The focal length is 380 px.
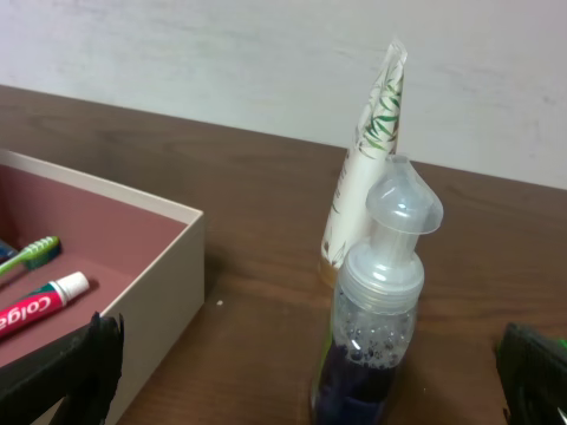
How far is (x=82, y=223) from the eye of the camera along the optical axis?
0.320 meters

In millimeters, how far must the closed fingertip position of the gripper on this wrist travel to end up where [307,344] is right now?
211

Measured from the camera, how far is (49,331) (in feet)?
0.919

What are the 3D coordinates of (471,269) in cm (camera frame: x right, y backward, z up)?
(19.5, -38.4, -5.9)

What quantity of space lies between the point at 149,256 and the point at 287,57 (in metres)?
0.343

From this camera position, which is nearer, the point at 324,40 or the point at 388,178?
the point at 388,178

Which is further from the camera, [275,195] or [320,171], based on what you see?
[320,171]

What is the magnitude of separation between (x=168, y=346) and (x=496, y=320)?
0.911 ft

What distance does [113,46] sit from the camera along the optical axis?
568mm

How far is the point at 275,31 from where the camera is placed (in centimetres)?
51.0

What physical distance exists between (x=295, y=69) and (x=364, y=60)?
0.095 metres

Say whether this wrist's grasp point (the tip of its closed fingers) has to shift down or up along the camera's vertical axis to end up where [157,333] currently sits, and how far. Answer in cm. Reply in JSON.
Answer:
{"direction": "down", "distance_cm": 4.1}

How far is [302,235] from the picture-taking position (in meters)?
0.405

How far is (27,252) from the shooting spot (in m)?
0.311

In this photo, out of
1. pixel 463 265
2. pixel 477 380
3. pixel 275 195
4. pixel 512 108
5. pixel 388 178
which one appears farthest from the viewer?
pixel 512 108

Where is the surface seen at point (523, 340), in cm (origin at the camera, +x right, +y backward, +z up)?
(5.3, -8.0, -2.8)

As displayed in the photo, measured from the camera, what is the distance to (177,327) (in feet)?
0.915

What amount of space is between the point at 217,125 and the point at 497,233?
0.428m

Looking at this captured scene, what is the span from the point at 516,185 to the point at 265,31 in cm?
42.8

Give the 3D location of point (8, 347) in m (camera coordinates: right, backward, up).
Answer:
(-0.184, -0.268, -0.091)

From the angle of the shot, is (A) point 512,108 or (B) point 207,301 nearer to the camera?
(B) point 207,301

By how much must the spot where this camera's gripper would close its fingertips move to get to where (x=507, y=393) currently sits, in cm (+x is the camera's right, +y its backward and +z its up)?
(4.7, 0.7, -0.9)

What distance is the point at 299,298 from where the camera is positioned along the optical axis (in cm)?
33.2

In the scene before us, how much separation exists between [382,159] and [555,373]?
0.682 ft

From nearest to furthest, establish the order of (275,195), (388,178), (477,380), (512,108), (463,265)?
(388,178), (477,380), (463,265), (275,195), (512,108)

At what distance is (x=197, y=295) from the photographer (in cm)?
29.7

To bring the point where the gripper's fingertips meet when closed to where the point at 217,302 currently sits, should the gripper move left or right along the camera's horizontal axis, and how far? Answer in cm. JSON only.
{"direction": "left", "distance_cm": 5.9}
